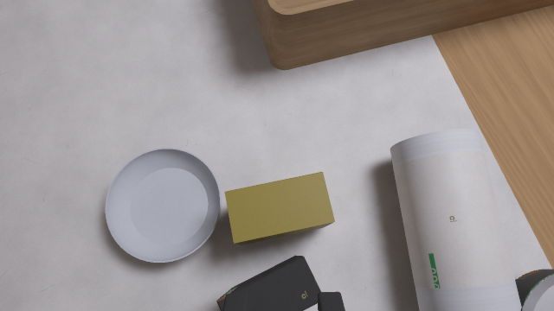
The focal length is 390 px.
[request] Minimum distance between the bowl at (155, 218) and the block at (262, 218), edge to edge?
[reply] 6 millimetres.
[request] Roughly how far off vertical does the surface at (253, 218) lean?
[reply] 90 degrees.
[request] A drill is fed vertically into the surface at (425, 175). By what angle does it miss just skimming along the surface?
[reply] 49 degrees.
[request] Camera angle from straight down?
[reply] 14 degrees.
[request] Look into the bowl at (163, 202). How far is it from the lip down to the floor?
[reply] 15 millimetres.
